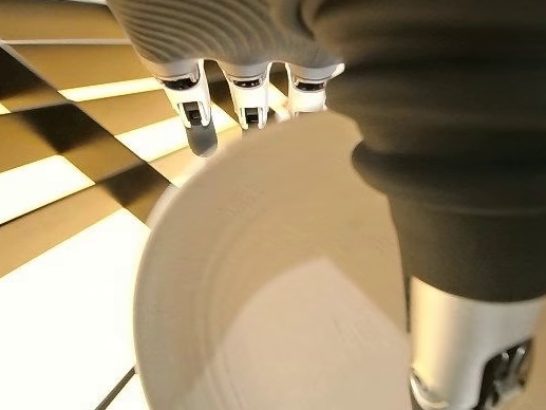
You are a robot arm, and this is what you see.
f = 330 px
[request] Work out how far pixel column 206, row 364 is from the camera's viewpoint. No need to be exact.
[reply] 150 millimeters
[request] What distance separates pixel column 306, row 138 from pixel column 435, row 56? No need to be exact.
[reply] 65 millimeters
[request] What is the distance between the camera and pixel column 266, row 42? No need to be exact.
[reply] 81 millimeters
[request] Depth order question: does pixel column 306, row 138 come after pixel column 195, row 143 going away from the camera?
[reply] no
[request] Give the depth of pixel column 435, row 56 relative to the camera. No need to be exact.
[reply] 49 millimeters
